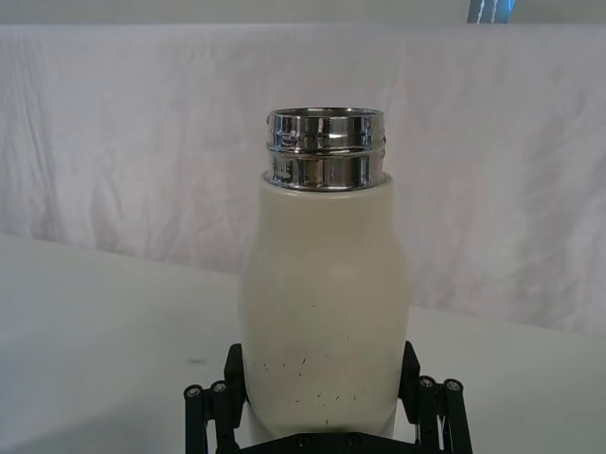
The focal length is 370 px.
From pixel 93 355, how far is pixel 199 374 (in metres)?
0.11

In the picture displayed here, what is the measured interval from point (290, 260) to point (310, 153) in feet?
0.12

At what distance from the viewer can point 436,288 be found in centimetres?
49.2

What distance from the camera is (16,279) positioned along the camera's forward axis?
469mm

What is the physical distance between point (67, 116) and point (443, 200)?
56.2 cm

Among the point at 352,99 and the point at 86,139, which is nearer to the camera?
the point at 352,99

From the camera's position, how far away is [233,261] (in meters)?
0.57

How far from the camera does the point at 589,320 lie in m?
0.45

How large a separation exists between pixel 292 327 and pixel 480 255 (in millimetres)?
400

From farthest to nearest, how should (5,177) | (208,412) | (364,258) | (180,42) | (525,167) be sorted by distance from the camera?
1. (5,177)
2. (180,42)
3. (525,167)
4. (208,412)
5. (364,258)

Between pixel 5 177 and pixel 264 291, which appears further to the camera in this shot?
pixel 5 177

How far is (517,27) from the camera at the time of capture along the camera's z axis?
0.38m

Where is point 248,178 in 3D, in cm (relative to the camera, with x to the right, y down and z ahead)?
(-8.0, -7.6, 51.6)

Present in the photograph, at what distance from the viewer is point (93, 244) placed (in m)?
0.64

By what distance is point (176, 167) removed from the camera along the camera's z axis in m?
0.54

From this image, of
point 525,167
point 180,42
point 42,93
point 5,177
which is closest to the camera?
point 525,167

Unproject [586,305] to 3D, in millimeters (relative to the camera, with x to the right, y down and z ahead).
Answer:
(341, 88, 449)

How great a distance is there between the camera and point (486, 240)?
45.4 cm

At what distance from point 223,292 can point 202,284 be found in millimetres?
37

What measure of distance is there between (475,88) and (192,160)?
1.223ft

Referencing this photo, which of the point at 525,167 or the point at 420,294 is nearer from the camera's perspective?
the point at 525,167

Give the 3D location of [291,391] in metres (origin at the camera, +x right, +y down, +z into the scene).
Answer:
(-0.006, 0.059, 0.138)

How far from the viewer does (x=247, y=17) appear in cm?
67.6
